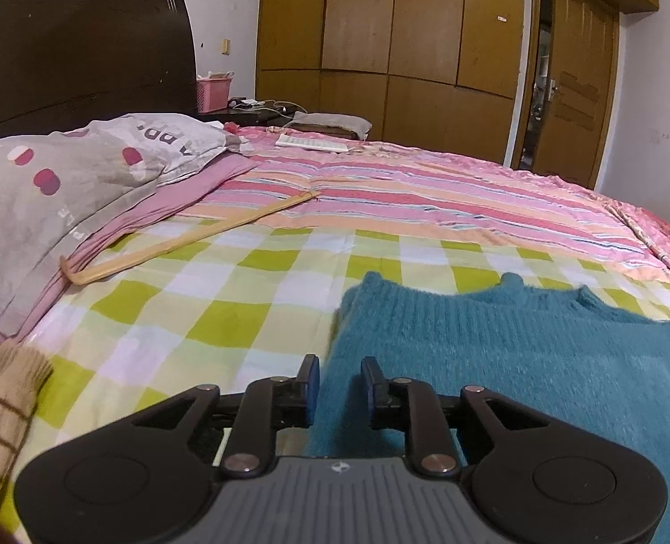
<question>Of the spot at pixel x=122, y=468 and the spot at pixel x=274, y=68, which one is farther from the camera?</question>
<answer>spot at pixel x=274, y=68</answer>
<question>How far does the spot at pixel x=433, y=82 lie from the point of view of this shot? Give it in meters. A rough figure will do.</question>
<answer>1.7</answer>
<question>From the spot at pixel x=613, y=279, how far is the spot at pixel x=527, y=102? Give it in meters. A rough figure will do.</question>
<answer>2.5</answer>
